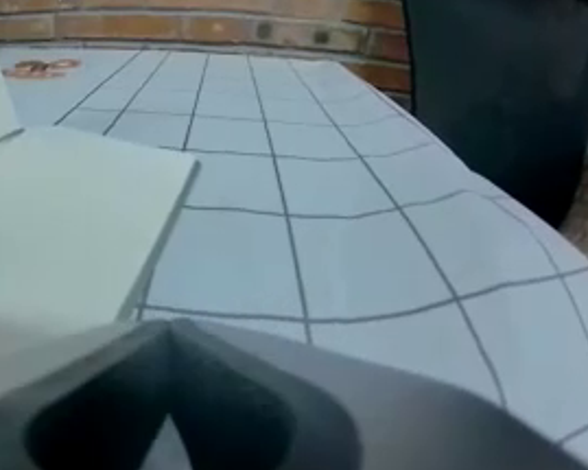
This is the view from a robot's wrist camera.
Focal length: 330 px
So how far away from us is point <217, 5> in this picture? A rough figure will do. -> 482 millimetres.
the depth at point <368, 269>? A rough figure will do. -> It's about 170 millimetres away.
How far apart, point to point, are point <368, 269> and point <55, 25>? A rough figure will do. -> 663 millimetres
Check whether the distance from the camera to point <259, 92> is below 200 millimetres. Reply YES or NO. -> NO.
